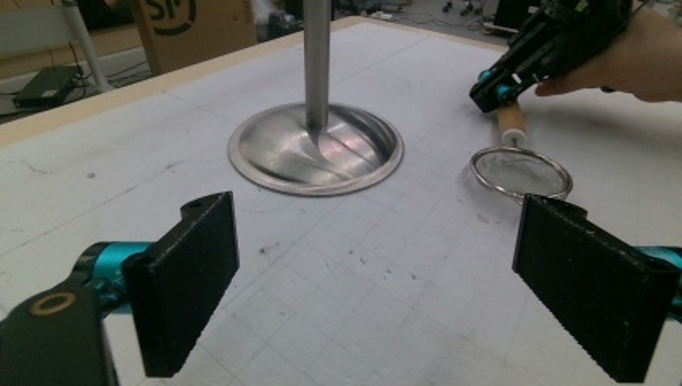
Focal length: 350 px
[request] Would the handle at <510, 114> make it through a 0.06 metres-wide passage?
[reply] yep
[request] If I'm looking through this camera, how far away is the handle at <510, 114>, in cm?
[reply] 32.1
